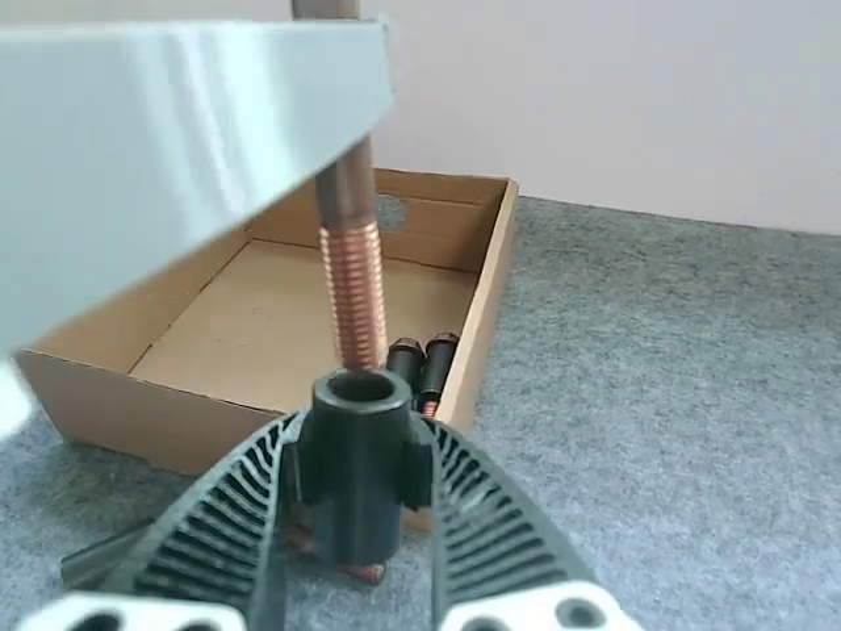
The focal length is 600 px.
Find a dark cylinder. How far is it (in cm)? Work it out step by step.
Location: (355, 433)
Edge pixels: (305, 468), (400, 468)
Span in pixels = 400 - 305 = 95 px
True span: about 1.8 cm
Depth = focal length * true span / span in pixels = 600 * 1.8 / 95 = 11.4 cm
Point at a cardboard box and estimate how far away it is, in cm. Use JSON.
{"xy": [193, 358], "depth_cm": 33.0}
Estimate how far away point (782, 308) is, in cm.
33.7
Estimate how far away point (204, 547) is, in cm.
8.3
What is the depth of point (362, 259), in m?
0.099
